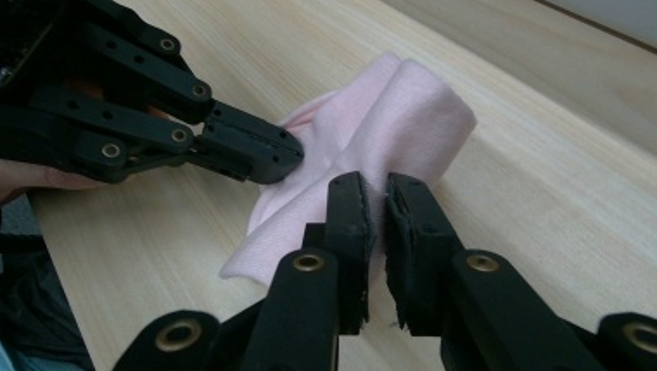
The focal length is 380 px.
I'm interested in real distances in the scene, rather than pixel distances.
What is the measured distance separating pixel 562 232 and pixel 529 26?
100 mm

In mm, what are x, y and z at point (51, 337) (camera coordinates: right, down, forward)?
(-181, 99, 251)

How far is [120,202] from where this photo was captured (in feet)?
0.649

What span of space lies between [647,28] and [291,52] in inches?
6.38

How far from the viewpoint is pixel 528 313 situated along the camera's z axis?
0.171 feet

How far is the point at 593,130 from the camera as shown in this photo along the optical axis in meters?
0.147

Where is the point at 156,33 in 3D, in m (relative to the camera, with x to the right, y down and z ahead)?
(-0.066, -0.058, 0.144)

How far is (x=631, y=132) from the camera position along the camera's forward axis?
5.61 inches

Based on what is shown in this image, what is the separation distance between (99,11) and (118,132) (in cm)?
4.6

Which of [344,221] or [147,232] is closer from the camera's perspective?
[344,221]

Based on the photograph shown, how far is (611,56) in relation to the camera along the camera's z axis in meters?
0.157

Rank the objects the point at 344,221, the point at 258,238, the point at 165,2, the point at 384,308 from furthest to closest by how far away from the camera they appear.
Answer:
the point at 165,2, the point at 384,308, the point at 258,238, the point at 344,221

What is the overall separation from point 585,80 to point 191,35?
0.716 ft

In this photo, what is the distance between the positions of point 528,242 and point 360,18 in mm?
143

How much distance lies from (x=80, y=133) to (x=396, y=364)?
132 millimetres

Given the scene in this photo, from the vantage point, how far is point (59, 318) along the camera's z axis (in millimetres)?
250

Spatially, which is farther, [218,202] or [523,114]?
[218,202]

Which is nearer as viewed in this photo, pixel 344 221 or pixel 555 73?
pixel 344 221

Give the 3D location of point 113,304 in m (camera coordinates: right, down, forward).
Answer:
(-0.098, 0.055, 0.175)

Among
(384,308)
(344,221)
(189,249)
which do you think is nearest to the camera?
(344,221)

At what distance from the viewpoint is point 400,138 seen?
97 mm

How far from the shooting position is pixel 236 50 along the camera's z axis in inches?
8.69

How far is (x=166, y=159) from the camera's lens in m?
0.137
